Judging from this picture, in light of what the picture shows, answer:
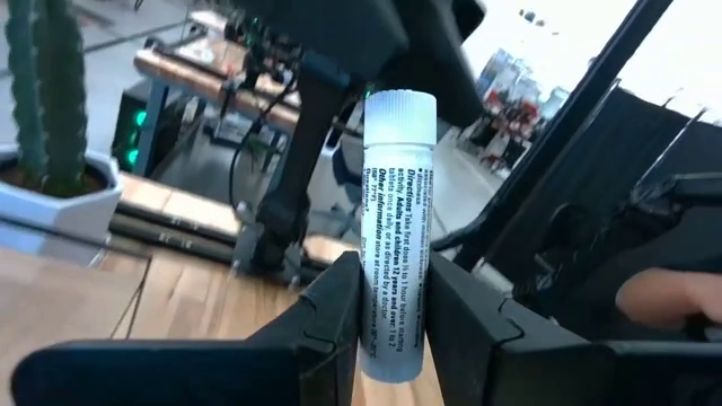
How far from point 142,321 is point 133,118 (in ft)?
5.50

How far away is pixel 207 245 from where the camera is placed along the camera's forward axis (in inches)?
25.89

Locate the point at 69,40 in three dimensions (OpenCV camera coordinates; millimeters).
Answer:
(-315, -178, 387)

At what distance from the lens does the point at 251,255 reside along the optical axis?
668 mm

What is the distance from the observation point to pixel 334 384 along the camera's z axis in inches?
2.46

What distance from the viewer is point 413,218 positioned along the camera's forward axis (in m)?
0.09

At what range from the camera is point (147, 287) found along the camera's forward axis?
54.3 cm

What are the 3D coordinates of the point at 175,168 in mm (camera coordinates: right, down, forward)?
(-1122, -225, 2170)

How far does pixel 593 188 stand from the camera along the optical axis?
2.98 metres

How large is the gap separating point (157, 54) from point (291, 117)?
0.61 m

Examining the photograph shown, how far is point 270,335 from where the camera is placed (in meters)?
0.06

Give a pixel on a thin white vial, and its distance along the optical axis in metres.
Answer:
[393, 230], 0.090 metres

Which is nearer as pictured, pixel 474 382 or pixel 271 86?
pixel 474 382

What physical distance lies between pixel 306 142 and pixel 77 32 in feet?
0.97

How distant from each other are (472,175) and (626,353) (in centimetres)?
584.0

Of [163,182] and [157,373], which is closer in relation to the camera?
[157,373]

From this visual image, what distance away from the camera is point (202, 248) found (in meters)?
0.64

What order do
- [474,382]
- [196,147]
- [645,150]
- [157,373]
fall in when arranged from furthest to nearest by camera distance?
[645,150], [196,147], [474,382], [157,373]
